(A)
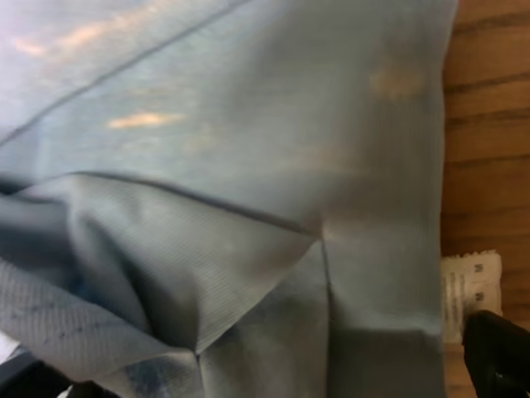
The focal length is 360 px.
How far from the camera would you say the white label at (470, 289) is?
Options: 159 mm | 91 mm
91 mm
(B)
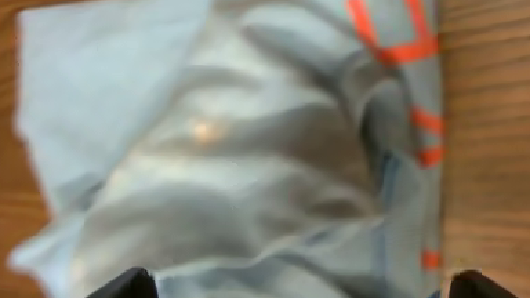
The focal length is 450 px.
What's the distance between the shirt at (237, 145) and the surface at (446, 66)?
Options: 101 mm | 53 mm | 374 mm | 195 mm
101 mm
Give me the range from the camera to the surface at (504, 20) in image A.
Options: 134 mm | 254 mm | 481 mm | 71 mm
71 mm
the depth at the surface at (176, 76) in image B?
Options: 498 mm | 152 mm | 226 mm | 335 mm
226 mm
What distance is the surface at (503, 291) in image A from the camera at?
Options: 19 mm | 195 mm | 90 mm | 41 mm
90 mm
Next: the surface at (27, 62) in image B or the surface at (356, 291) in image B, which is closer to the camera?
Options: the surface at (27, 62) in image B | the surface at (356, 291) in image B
the surface at (356, 291) in image B
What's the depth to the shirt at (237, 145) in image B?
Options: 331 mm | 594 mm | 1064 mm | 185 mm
185 mm
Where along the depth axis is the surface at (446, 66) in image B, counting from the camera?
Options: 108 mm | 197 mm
197 mm
